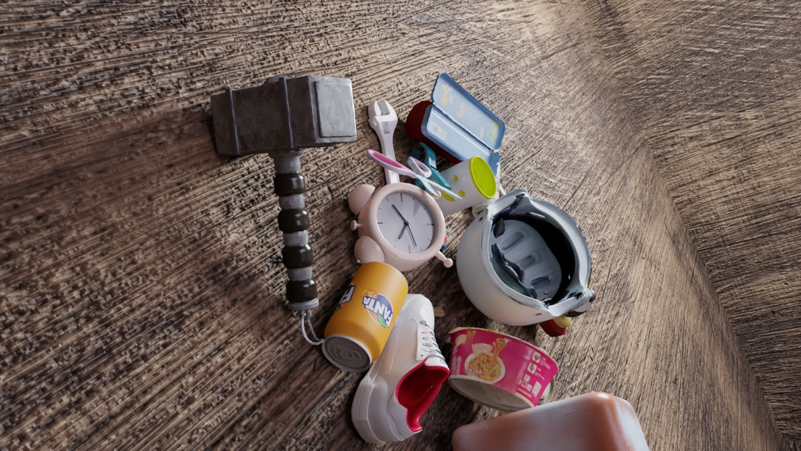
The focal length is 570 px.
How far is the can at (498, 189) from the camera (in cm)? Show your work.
Opposite edges: (497, 177), (473, 217)
Real size across the line of sight ~ 9.7 cm
Apparent size = sqrt((497 - 473)**2 + (217 - 177)**2) = 47 px
Depth = focal length * real size / apparent size = 570 * 9.7 / 47 = 117.6 cm
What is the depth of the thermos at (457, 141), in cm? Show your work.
Opposite edges: (417, 103), (490, 160)
Real size across the line of sight ~ 18.2 cm
Apparent size = sqrt((490 - 417)**2 + (160 - 103)**2) = 93 px
Depth = focal length * real size / apparent size = 570 * 18.2 / 93 = 111.5 cm
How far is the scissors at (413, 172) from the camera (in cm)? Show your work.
Opposite edges: (370, 149), (456, 200)
Real size across the line of sight ~ 16.5 cm
Apparent size = sqrt((456 - 370)**2 + (200 - 149)**2) = 100 px
Depth = focal length * real size / apparent size = 570 * 16.5 / 100 = 94.0 cm
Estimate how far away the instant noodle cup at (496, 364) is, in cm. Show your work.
Opposite edges: (448, 334), (558, 369)
Real size across the line of sight ~ 18.2 cm
Apparent size = sqrt((558 - 448)**2 + (369 - 334)**2) = 115 px
Depth = focal length * real size / apparent size = 570 * 18.2 / 115 = 90.2 cm
